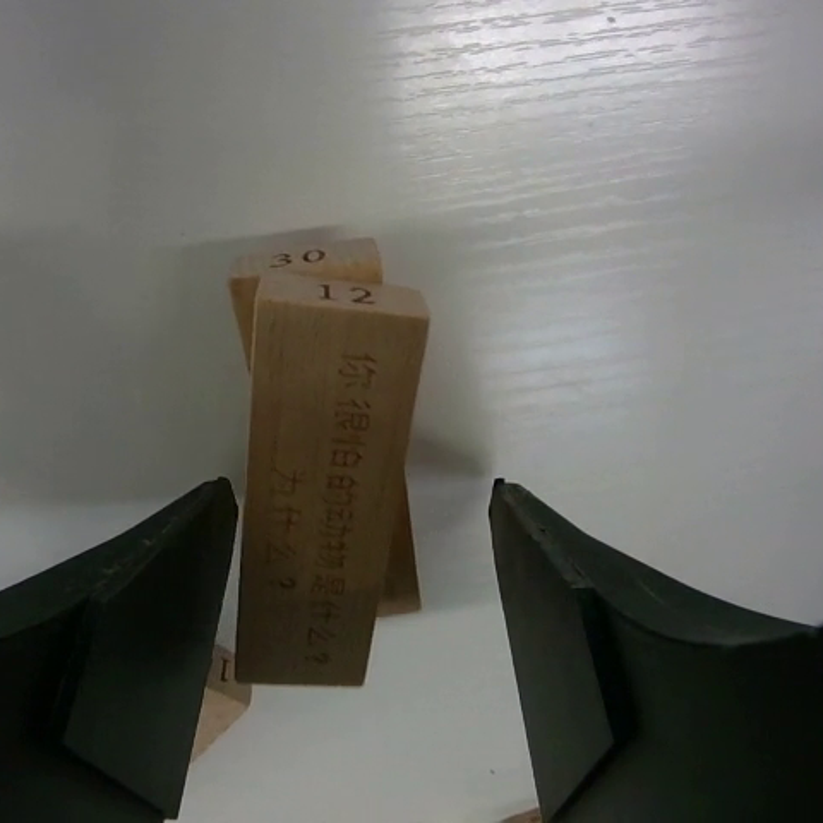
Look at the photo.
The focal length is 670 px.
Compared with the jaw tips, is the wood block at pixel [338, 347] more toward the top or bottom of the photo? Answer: top
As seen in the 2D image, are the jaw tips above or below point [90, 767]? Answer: above
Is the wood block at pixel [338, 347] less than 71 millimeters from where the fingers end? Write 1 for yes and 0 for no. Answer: 1
